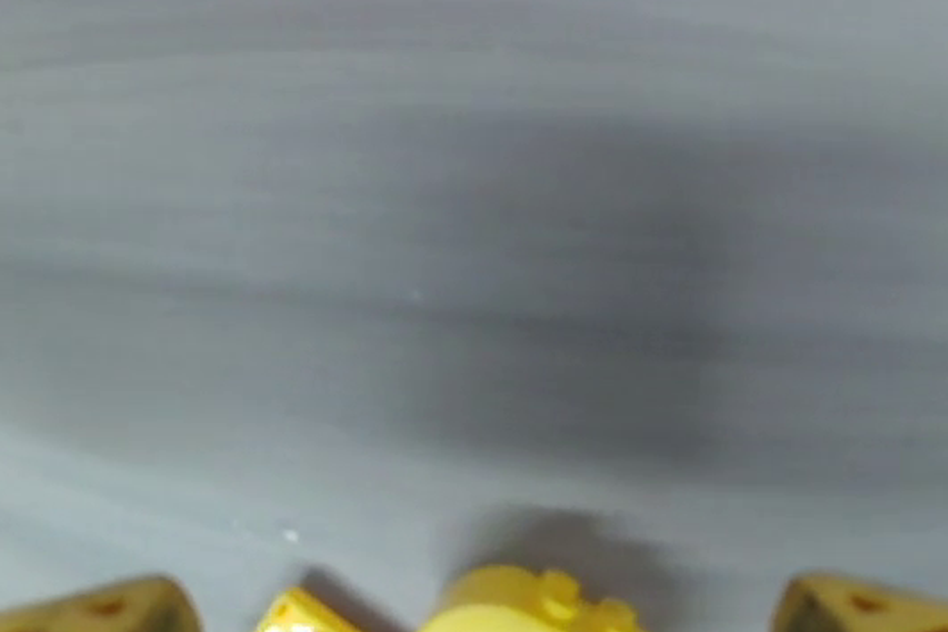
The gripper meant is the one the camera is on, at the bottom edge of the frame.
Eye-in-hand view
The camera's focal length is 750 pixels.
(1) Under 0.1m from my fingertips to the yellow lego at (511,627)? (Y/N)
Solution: Y
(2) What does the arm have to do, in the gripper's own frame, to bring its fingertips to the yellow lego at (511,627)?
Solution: 0.001m right; 0.050m down; 0.034m forward
